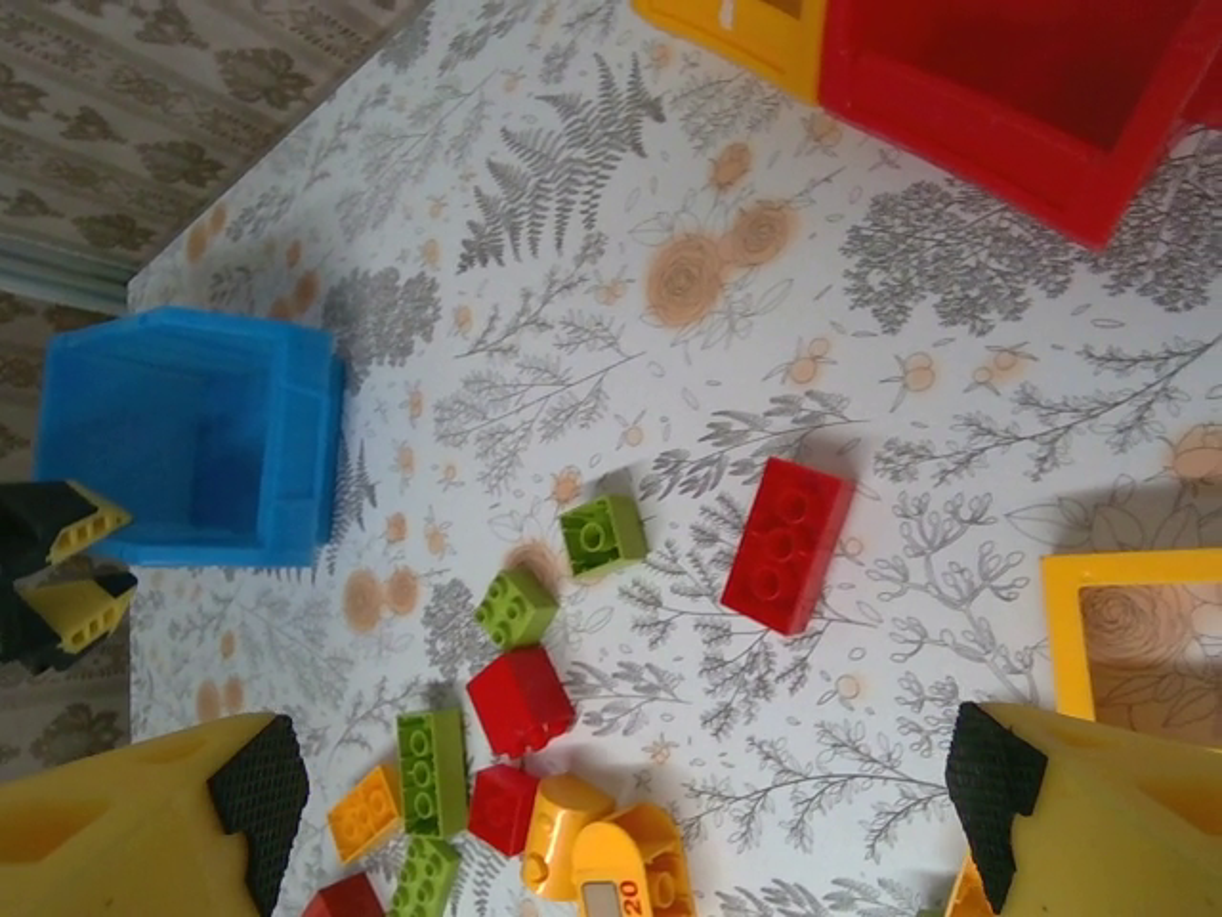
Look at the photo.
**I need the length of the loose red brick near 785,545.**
~6.4 cm.

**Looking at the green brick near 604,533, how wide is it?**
~3.9 cm.

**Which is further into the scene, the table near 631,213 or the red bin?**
The table.

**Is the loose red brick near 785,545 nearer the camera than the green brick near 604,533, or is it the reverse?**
The loose red brick.

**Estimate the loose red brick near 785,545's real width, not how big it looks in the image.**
~3.5 cm.

